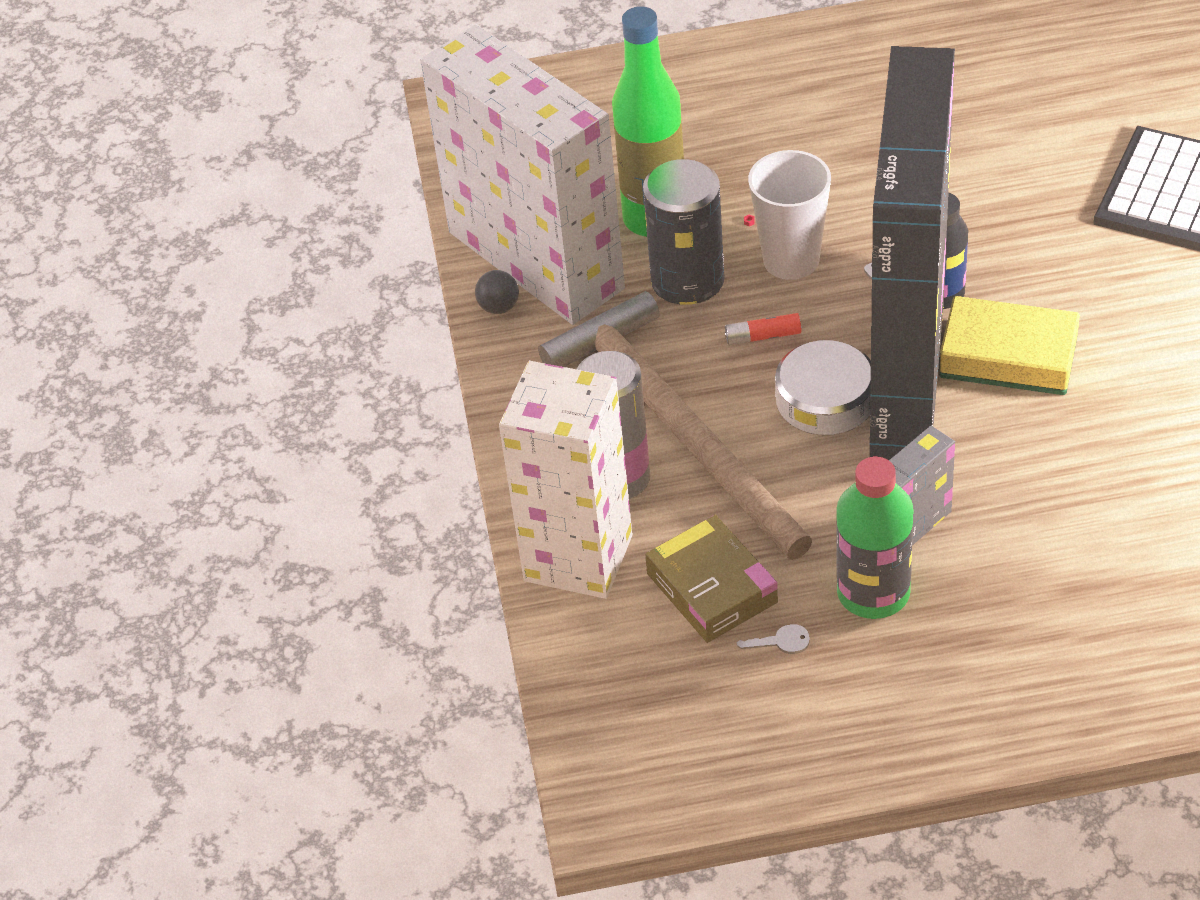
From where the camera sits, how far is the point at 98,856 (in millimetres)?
2656

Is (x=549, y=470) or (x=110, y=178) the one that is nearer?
(x=549, y=470)

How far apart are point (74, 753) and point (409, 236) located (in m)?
0.88

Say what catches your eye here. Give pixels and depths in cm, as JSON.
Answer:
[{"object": "ball", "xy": [496, 292], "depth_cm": 215.4}, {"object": "bottle", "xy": [643, 114], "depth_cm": 212.5}]

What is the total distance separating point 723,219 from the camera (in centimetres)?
224.1

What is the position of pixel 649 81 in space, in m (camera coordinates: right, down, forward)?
(0.043, -0.319, 2.110)

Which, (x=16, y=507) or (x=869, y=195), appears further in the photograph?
(x=16, y=507)

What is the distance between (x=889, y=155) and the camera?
72.69 inches

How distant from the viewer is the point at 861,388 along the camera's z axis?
2045mm

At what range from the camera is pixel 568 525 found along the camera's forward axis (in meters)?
1.90

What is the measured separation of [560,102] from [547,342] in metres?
0.21

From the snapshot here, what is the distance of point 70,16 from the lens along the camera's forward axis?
3.62 metres

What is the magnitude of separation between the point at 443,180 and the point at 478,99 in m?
0.16

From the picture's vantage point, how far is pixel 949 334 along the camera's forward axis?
2081 millimetres

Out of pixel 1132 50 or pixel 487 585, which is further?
pixel 487 585

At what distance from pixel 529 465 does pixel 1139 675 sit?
496 mm

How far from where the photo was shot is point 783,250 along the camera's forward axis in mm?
2152

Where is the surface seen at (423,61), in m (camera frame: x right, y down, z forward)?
(-0.152, -0.334, 2.098)
